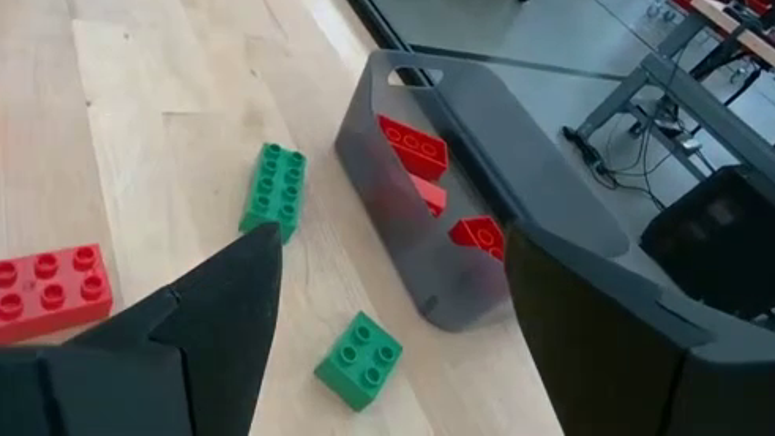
### Give your best guess for how wide the green studded plastic brick near (355, 367) is.
31 mm.

### Please tell me the depth of the gray bin near (453, 275) as seen from the camera.
303 mm.

